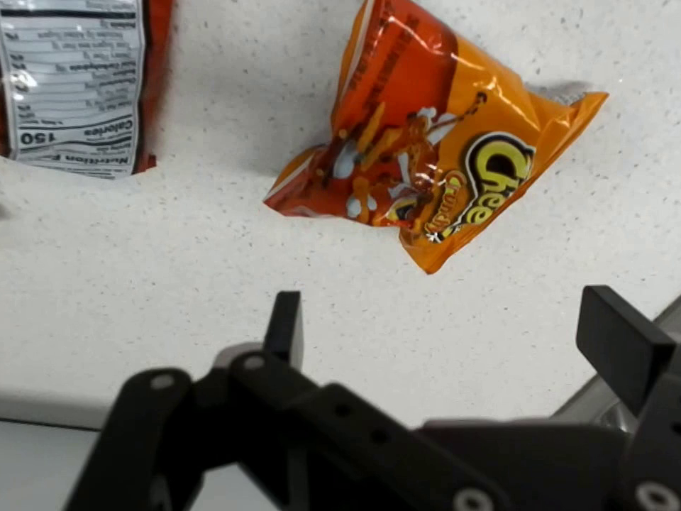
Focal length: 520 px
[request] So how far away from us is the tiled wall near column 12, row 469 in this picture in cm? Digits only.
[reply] 57
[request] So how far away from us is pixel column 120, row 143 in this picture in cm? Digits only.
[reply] 24
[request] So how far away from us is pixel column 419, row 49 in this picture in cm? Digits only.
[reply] 18
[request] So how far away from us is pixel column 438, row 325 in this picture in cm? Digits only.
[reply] 37
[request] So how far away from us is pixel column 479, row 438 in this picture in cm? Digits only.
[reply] 9
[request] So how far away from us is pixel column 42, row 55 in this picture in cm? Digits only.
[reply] 19
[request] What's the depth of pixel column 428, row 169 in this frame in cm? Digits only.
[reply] 21
